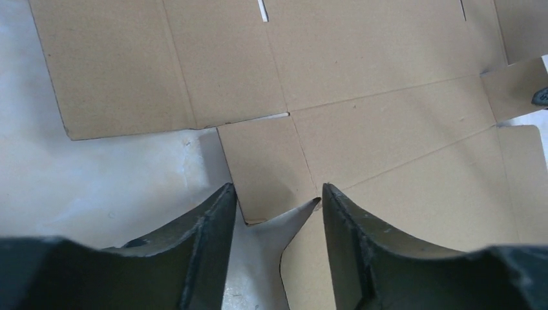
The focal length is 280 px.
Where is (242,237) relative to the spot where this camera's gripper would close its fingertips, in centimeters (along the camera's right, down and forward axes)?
(-2.1, 2.7, 0.8)

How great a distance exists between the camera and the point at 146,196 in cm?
13.6

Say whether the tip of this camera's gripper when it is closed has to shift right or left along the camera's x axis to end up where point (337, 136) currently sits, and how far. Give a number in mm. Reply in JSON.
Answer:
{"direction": "right", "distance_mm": 41}

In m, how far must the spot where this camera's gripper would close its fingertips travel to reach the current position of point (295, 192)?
0.029

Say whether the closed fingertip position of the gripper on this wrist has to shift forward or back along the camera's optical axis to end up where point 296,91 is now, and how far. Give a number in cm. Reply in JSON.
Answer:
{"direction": "forward", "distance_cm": 3.5}

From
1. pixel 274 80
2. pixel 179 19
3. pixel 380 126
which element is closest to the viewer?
pixel 179 19

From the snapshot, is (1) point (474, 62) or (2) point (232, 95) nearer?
(2) point (232, 95)

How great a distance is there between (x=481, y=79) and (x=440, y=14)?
86 mm

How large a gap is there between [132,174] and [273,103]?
0.089 m

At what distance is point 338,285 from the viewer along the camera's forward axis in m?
0.108

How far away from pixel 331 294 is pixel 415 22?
0.243m

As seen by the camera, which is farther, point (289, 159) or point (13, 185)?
point (289, 159)

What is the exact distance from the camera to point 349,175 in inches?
7.80

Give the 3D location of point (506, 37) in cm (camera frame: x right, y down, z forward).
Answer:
(27.5, -14.2, 33.3)

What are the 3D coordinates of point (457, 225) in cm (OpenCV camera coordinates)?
(16.5, 6.4, 25.4)

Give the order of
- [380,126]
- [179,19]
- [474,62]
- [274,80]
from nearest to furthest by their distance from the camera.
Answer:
[179,19] < [274,80] < [380,126] < [474,62]

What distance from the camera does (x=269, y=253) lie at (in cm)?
16.4

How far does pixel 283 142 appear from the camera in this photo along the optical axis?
0.175 m

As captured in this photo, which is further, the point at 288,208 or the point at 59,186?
the point at 288,208

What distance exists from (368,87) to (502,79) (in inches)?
7.63

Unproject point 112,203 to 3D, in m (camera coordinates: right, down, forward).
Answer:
(-0.077, 0.023, 0.129)

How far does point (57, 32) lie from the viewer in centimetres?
12.3

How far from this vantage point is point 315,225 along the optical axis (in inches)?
7.10

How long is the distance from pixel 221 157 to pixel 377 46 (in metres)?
0.160

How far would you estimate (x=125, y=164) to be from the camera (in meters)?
0.133

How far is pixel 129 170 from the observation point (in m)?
0.133

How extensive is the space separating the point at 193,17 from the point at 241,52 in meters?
0.032
